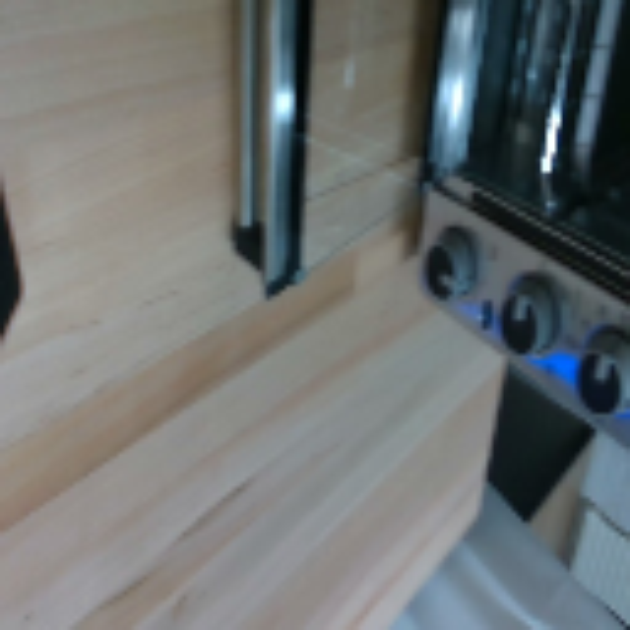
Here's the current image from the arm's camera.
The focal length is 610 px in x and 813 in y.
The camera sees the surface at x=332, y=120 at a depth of 16 in.
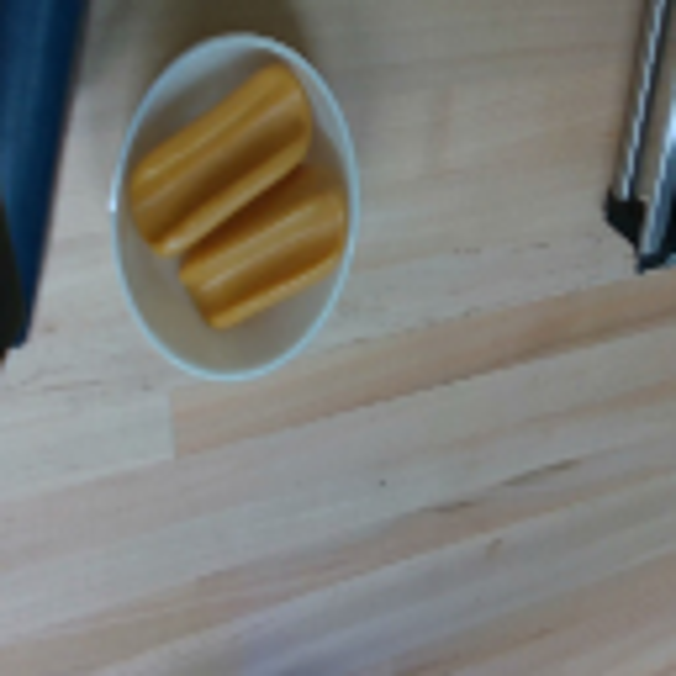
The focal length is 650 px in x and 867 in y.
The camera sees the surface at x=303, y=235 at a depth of 12 in.
